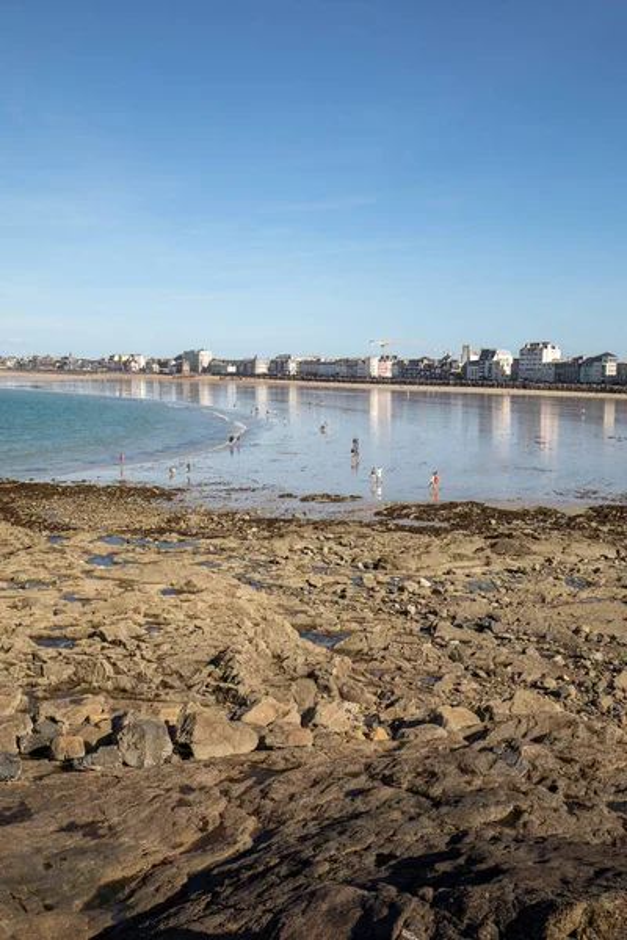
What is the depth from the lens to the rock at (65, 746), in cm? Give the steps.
Edges: (50, 748), (85, 748)
Real size across the line of sight: about 36.5 cm
Size in the image = 85 - 50 = 35 px
Focal length: about 750 px
Distance from the camera = focal length * real size / size in the image = 750 * 36.5 / 35 = 782.1 cm
